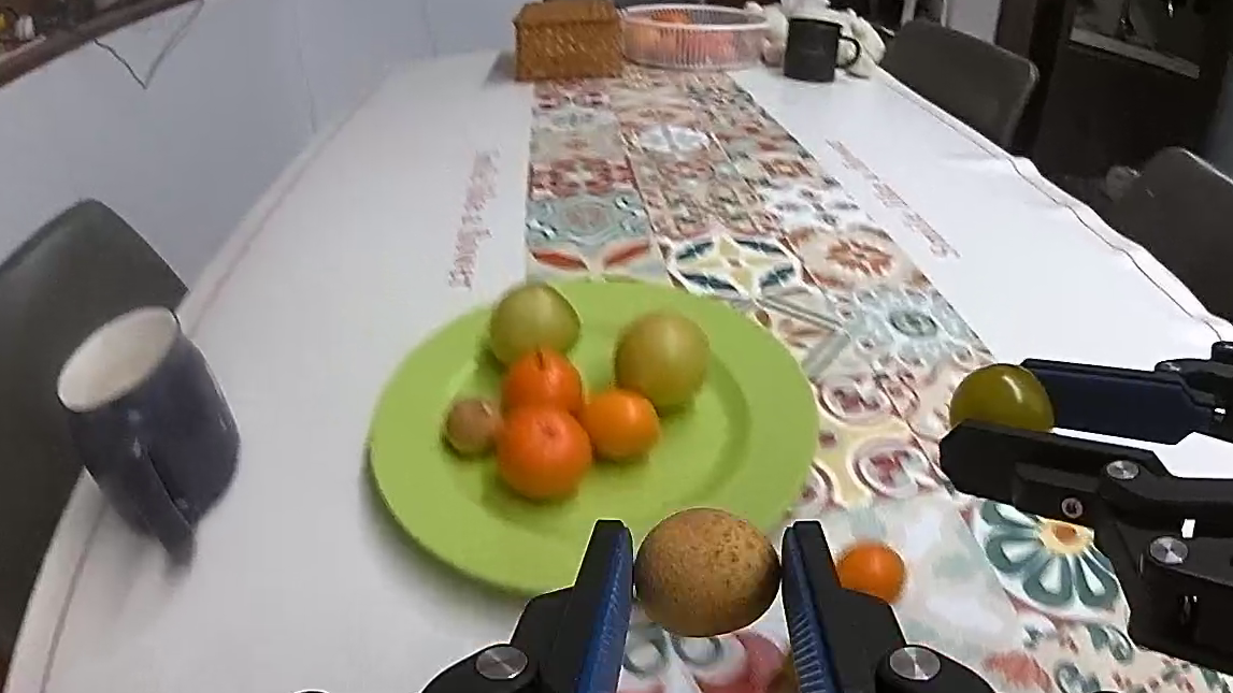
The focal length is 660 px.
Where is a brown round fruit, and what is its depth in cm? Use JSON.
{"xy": [704, 565], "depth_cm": 11.5}
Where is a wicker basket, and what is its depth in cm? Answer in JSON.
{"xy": [567, 37], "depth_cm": 85.2}
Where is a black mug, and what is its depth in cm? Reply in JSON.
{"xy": [143, 401], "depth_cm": 21.6}
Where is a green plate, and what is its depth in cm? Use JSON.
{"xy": [741, 449], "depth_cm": 31.3}
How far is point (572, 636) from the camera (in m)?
0.087
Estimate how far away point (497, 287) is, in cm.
43.4
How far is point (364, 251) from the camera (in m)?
0.473
